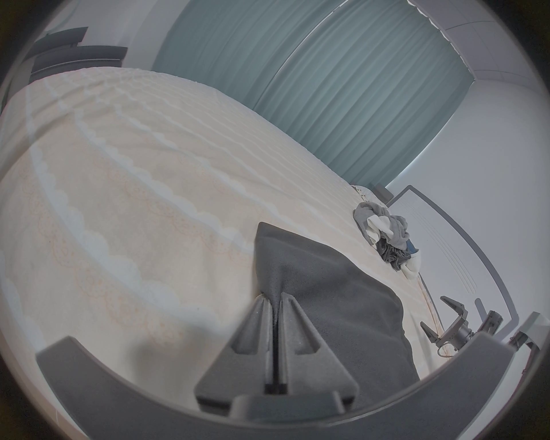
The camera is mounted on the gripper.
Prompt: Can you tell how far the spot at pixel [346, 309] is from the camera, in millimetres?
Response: Roughly 139 millimetres.

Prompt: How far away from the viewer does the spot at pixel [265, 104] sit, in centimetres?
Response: I'd say 127.5 centimetres.

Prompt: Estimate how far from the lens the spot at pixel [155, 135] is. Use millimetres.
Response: Approximately 157 millimetres.

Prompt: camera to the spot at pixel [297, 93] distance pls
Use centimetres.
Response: 116.8 centimetres.

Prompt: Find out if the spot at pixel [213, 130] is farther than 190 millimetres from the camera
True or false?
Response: True

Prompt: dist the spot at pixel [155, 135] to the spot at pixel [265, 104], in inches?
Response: 60.6 inches or so.

